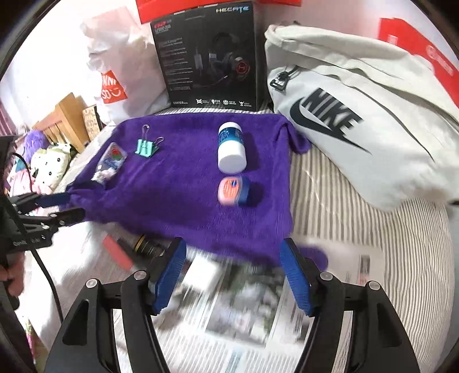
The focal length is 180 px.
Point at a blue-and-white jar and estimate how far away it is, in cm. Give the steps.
Pixel: (231, 146)
Edges: (217, 148), (244, 148)
Size in the image = 244 − 217 = 27 px
True size ≈ 3.5 cm
Distance = focal length × true size ÷ size in the image = 180 × 3.5 ÷ 27 = 23.3 cm
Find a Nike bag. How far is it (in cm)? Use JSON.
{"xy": [358, 114], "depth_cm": 15.3}
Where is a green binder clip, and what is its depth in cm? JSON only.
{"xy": [146, 147], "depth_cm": 26.7}
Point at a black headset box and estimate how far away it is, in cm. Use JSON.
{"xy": [206, 57], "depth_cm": 25.5}
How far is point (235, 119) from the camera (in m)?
0.266
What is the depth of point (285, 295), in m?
0.146
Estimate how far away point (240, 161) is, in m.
0.215
